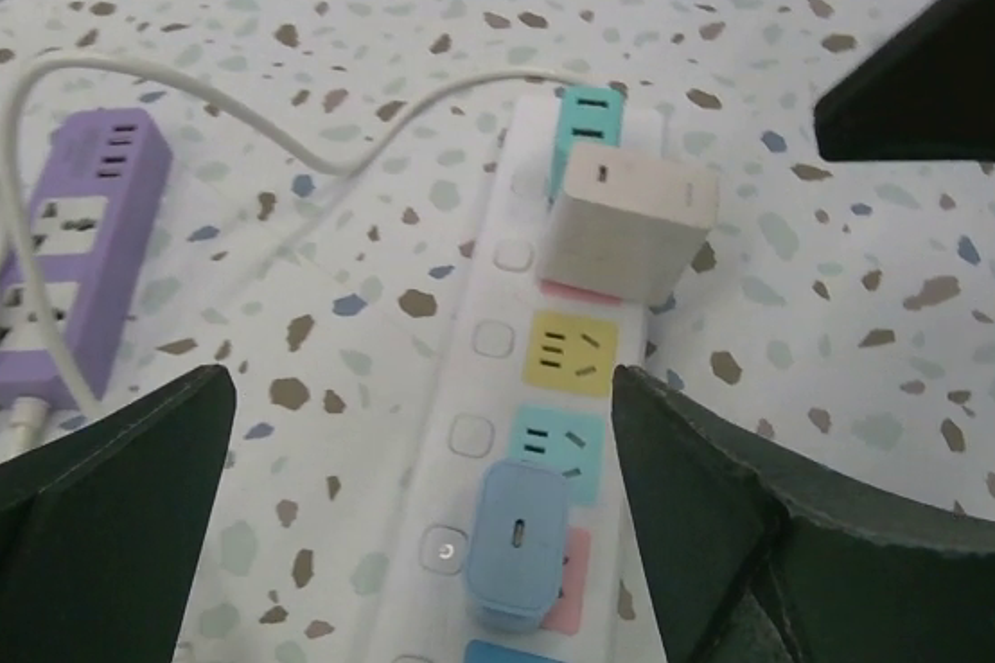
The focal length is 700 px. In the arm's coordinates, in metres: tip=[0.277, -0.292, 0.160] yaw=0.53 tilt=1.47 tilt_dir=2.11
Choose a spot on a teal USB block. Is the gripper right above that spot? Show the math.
Teal USB block: at (512, 570)
Spot straight below the gripper: (462, 532)
Gap right in the picture ≈ 0.017 m
Gap up in the picture ≈ -0.022 m
Picture right, in the arm's axes = (cos(yaw), sin(yaw)) = (cos(0.53), sin(0.53)) = (0.863, 0.506)
Picture up, in the arm's axes = (-sin(yaw), cos(yaw)) = (-0.506, 0.863)
Move = gap right × picture right + gap up × picture up = 0.017 × (0.863, 0.506) + (-0.022) × (-0.506, 0.863) = (0.026, -0.010) m
Goal = tip + move = (0.277, -0.292) + (0.026, -0.010) = (0.303, -0.302) m
Length of the move = √(0.026² + (-0.010)²) = 0.028 m
Lined up (within 0.02 m)? 0.028 ≥ 0.02, so no
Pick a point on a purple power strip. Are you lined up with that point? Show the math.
Purple power strip: at (94, 205)
Spot straight below the gripper: (462, 532)
Gap right in the picture ≈ -0.174 m
Gap up in the picture ≈ 0.153 m
Picture right, in the arm's axes = (cos(yaw), sin(yaw)) = (cos(0.53), sin(0.53)) = (0.863, 0.506)
Picture up, in the arm's axes = (-sin(yaw), cos(yaw)) = (-0.506, 0.863)
Move = gap right × picture right + gap up × picture up = -0.174 × (0.863, 0.506) + 0.153 × (-0.506, 0.863) = (-0.228, 0.044) m
Goal = tip + move = (0.277, -0.292) + (-0.228, 0.044) = (0.049, -0.248) m
Length of the move = √((-0.228)² + 0.044²) = 0.232 m
Lined up (within 0.02 m)? 0.232 ≥ 0.02, so no
